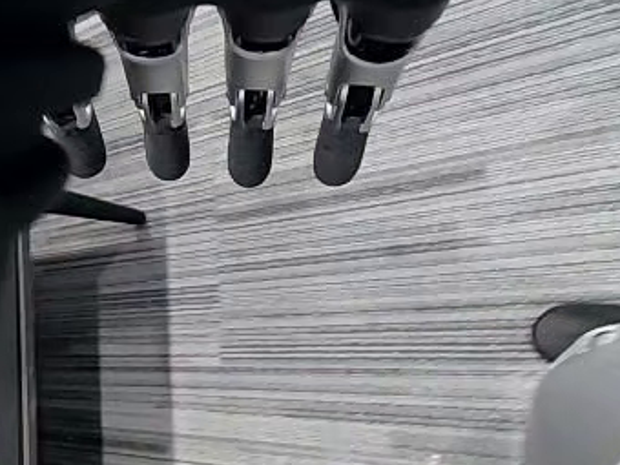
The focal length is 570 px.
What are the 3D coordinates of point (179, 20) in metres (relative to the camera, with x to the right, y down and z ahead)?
(-0.028, -0.044, 0.126)

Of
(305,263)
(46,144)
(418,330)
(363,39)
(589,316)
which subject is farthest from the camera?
(305,263)

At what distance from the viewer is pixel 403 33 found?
0.121m

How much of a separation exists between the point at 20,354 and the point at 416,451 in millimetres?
444

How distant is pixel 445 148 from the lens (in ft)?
2.173

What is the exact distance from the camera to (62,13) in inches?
2.48

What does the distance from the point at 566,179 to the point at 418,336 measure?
20.4cm

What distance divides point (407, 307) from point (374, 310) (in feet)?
0.121

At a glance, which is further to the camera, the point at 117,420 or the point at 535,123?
the point at 117,420

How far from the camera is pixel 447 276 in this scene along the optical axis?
0.644 meters

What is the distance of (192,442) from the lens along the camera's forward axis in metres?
0.760

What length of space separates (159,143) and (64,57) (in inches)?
4.21

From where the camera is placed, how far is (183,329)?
0.786 metres

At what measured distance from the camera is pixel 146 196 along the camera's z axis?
843 mm

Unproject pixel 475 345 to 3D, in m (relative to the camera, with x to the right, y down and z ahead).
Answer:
(0.167, 0.119, 0.624)

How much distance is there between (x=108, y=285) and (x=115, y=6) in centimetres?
83.2

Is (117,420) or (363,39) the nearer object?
(363,39)

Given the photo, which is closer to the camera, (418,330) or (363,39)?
(363,39)

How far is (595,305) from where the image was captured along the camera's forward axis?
1.917ft

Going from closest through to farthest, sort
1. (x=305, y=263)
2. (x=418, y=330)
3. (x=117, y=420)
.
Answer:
(x=418, y=330), (x=305, y=263), (x=117, y=420)

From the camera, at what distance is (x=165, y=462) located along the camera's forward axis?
77.5 cm

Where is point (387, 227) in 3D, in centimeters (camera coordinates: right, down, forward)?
(8.4, -0.4, 67.8)

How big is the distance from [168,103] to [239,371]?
62.2cm
